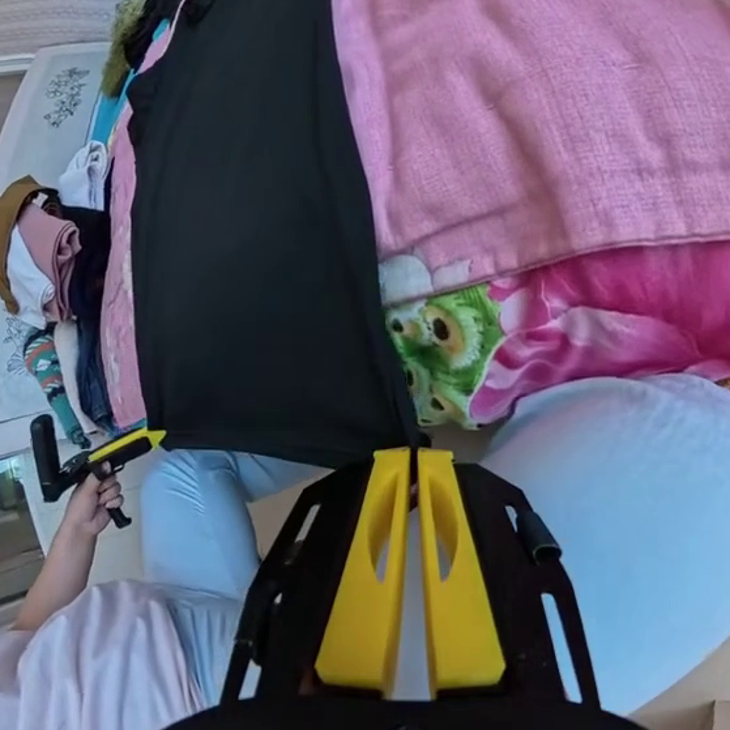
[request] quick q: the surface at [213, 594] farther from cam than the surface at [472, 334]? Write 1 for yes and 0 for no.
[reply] 1
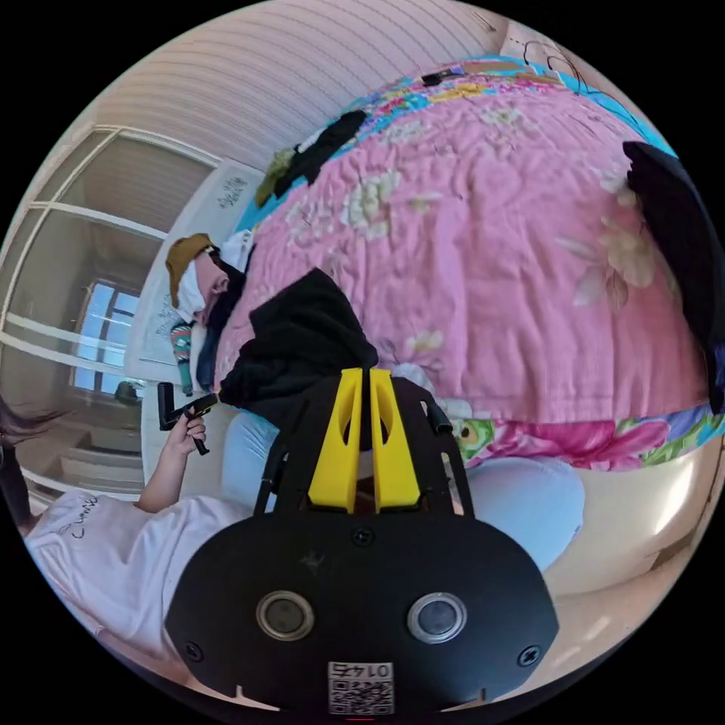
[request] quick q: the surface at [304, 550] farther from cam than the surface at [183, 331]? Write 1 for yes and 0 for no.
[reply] 0
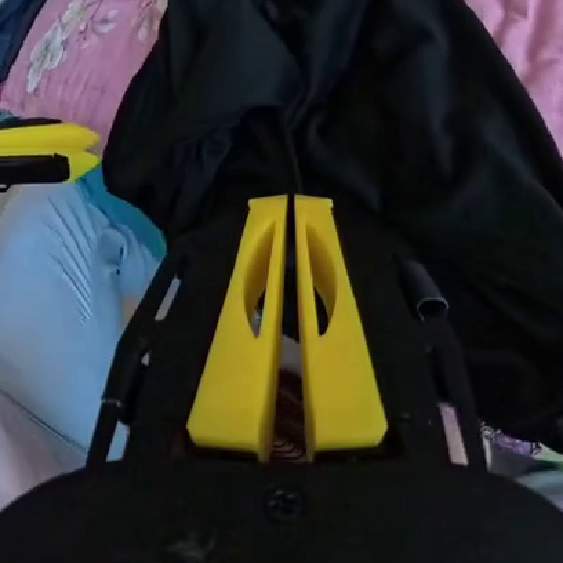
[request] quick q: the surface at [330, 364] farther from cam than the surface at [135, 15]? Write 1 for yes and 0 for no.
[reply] 0
